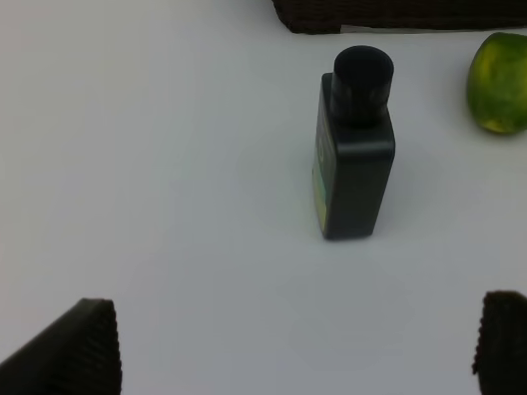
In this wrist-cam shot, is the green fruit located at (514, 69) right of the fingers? yes
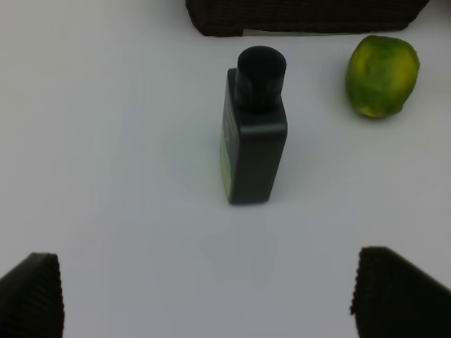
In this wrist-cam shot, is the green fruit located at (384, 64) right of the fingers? yes
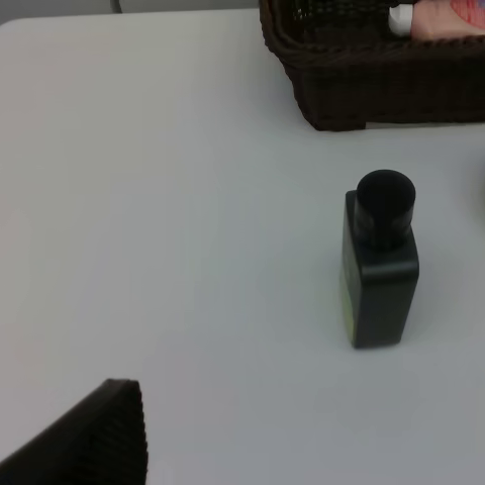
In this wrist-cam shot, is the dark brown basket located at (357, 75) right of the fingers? yes
